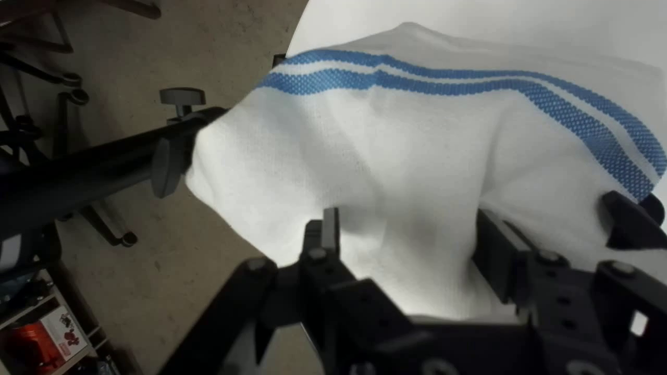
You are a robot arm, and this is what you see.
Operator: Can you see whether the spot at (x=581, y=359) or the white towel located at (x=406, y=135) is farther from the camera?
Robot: The white towel located at (x=406, y=135)
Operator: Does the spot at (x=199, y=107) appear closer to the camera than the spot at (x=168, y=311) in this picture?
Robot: Yep
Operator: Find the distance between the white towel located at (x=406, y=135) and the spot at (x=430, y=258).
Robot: 5.0 cm
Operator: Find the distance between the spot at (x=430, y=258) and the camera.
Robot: 15.5 cm
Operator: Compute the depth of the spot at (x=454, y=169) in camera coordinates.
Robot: 15.0 cm
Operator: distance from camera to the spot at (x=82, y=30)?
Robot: 148.0 cm
